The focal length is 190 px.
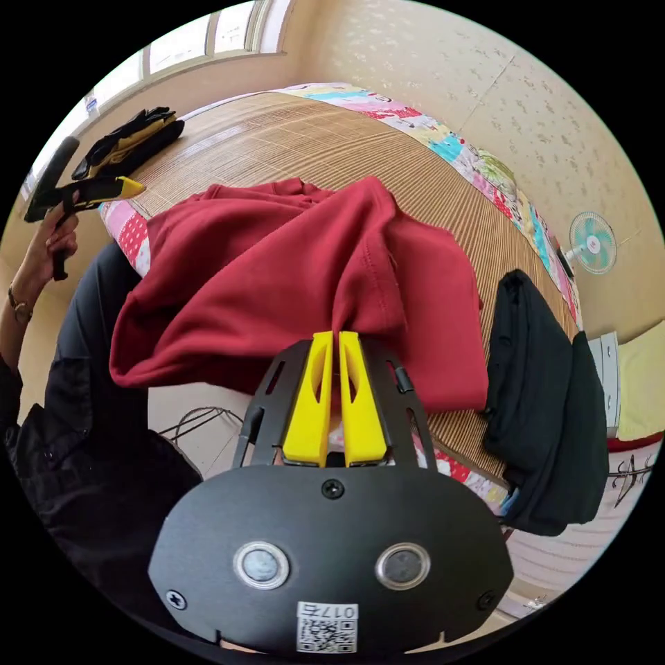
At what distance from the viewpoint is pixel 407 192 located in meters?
0.427

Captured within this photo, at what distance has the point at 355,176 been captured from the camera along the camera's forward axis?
0.401 m

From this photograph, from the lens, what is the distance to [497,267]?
1.455 ft

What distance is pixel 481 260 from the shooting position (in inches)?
16.74

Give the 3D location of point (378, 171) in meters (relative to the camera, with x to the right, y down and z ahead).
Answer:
(0.139, -0.490, 0.429)

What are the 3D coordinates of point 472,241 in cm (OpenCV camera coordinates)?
(41.6, -28.7, 43.5)

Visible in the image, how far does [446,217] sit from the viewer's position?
0.436 metres

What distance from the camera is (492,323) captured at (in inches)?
15.05

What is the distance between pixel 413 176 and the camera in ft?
1.504

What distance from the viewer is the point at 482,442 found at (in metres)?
0.299

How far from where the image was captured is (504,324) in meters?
0.340
